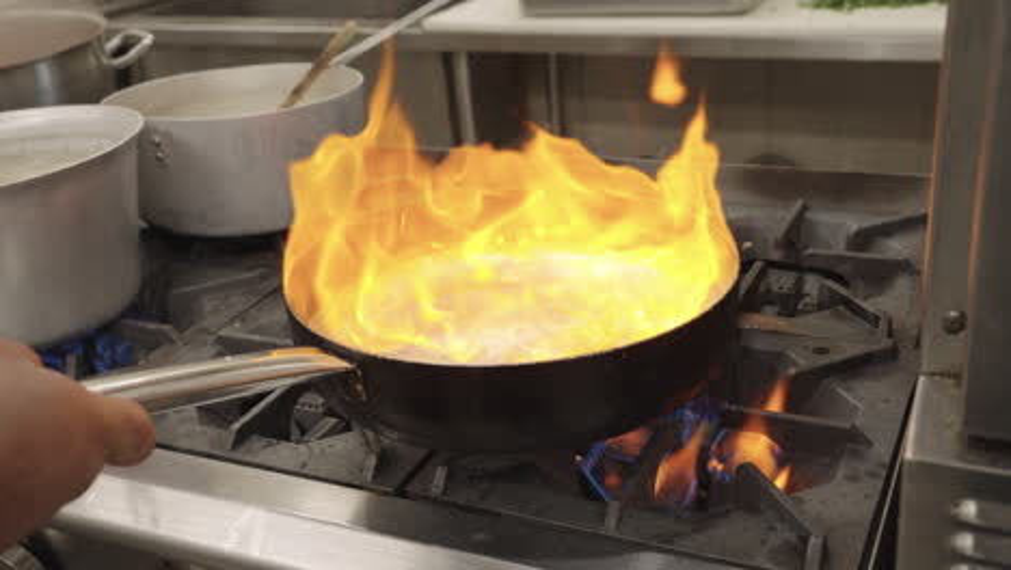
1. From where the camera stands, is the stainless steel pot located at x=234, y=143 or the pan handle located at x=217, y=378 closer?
The pan handle
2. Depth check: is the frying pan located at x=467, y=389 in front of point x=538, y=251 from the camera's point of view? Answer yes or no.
Yes
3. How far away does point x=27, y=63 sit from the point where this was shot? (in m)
1.438 meters
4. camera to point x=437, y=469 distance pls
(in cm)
105.7 centimeters
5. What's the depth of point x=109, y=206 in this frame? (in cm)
126.5 centimeters
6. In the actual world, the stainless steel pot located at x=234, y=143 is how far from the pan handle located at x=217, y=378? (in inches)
17.5 inches
